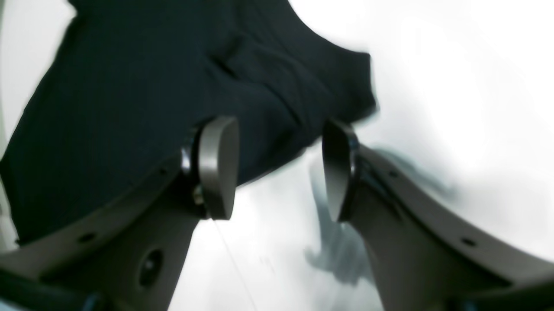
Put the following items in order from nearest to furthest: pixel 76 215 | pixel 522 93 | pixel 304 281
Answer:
pixel 522 93 → pixel 304 281 → pixel 76 215

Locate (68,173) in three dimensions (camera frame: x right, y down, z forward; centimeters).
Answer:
(-32.6, 2.7, 36.5)

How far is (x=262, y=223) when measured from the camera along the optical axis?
21.1cm

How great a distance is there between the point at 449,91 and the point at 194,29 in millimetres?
234

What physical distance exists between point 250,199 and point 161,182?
14.3cm

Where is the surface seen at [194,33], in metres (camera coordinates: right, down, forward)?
(-0.086, -0.126, 0.243)

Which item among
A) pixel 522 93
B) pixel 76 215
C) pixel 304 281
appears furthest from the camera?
pixel 76 215

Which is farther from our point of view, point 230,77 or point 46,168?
point 46,168

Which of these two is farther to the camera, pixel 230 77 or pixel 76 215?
pixel 76 215

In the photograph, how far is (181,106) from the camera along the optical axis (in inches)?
10.00

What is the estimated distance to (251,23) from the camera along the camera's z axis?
0.212 m

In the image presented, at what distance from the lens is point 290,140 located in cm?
19.7

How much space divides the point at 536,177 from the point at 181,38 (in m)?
0.309

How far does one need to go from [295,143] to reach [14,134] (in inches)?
23.50

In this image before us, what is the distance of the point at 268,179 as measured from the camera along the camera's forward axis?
207 mm

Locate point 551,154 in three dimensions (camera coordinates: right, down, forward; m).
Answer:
(0.153, -0.001, 0.129)

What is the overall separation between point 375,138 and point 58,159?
1.553 feet

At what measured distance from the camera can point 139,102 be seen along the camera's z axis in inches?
11.23

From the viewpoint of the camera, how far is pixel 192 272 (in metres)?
0.251

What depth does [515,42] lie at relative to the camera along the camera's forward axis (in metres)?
0.136

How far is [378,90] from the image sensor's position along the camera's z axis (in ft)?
0.552

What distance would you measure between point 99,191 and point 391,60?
382mm

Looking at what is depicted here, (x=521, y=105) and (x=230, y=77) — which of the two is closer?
(x=521, y=105)
